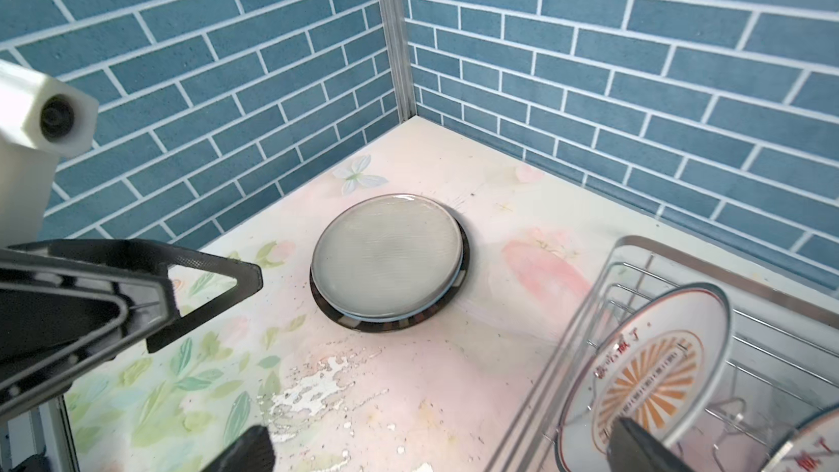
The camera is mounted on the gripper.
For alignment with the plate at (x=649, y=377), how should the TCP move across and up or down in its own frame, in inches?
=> 6.5 in right; 4.5 in down
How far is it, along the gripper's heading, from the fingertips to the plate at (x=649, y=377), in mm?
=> 127 mm
